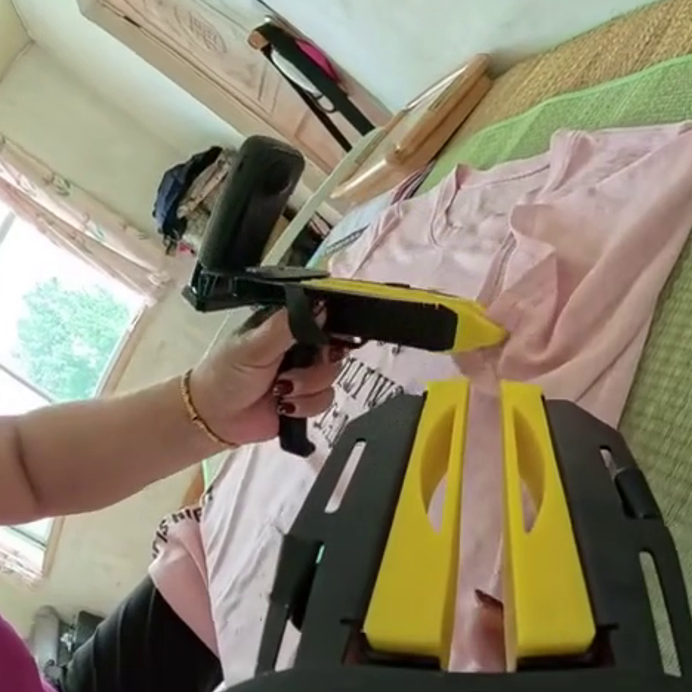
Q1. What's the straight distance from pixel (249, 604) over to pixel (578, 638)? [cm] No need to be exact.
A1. 35 cm.

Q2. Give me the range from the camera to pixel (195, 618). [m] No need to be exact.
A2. 0.44 m.

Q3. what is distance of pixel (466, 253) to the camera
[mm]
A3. 348 mm.

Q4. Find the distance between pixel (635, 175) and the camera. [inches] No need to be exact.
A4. 8 in.

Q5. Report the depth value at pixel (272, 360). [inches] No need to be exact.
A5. 10 in.

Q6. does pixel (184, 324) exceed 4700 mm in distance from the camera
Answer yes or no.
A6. No.

